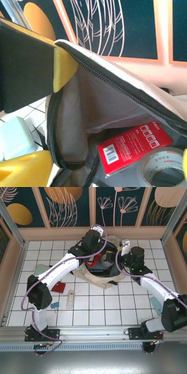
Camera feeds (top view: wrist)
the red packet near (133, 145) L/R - right
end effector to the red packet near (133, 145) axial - 0.215 meters
